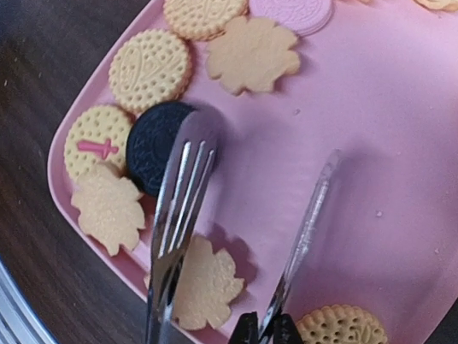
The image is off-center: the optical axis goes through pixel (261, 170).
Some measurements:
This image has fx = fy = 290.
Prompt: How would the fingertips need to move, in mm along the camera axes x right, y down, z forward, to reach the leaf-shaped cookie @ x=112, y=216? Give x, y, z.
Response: (-72, -32, 32)

